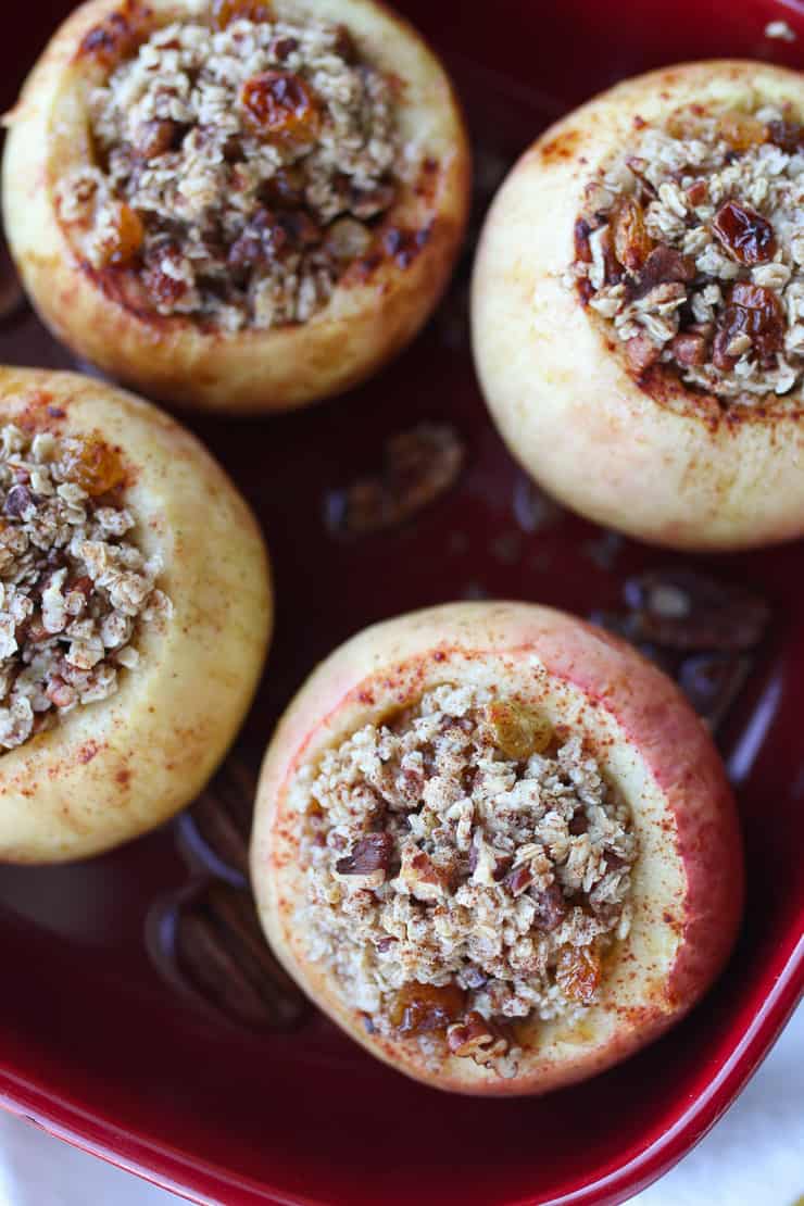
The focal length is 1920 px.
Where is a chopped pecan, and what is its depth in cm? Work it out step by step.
Position in the image: (662, 272)
Opposite edges: (627, 291), (691, 256)
Span in the image = √((691 - 627)² + (291 - 256)²) = 73 px
Physical span ≈ 1.1 cm
Depth = focal length × physical span / span in the image = 1920 × 1.1 / 73 = 28.9 cm
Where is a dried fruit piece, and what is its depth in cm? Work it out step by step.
Position in the image: (750, 324)
Opposite edges: (725, 371), (769, 289)
Span in the image = √((769 - 725)² + (371 - 289)²) = 93 px
Physical span ≈ 1.4 cm
Depth = focal length × physical span / span in the image = 1920 × 1.4 / 93 = 28.9 cm
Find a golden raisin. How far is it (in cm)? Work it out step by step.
Position in the image: (281, 108)
Opposite edges: (247, 79), (316, 135)
Span in the image = √((316 - 247)² + (135 - 79)²) = 89 px
Physical span ≈ 1.4 cm
Depth = focal length × physical span / span in the image = 1920 × 1.4 / 89 = 30.2 cm
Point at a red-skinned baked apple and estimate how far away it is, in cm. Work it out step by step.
Position in the image: (497, 845)
Opposite edges: (319, 668), (670, 1022)
Span in the image = √((670 - 319)² + (1022 - 668)²) = 499 px
Physical span ≈ 7.7 cm
Depth = focal length × physical span / span in the image = 1920 × 7.7 / 499 = 29.6 cm
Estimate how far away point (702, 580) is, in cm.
35.2
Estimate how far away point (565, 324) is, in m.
0.30
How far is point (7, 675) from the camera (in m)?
0.29
